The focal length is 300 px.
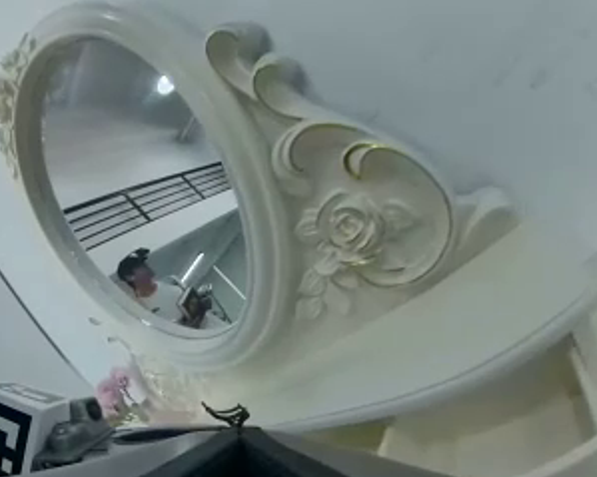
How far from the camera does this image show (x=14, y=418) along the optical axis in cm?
11.2

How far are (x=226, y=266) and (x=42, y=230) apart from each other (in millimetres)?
452

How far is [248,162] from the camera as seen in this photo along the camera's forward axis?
30.2 centimetres

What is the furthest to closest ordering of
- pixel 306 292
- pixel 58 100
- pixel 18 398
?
pixel 58 100, pixel 306 292, pixel 18 398

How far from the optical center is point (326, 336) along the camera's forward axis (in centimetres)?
35.9

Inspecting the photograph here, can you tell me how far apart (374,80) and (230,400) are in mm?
518

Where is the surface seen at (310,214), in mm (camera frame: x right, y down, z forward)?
(12, -25, 313)

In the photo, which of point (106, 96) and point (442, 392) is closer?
point (442, 392)

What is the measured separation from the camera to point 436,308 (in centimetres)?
25.8

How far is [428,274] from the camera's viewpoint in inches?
11.20

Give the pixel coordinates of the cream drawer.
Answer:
(538,434)

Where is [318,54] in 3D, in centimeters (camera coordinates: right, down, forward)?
(2.5, -18.4, 28.9)

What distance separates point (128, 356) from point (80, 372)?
541 millimetres

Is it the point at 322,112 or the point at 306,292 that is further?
the point at 306,292

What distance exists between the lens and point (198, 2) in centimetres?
29.1

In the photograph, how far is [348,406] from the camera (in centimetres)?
22.3

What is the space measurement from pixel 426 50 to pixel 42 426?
0.423 meters

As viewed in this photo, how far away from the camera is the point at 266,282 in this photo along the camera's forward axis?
34.5 cm
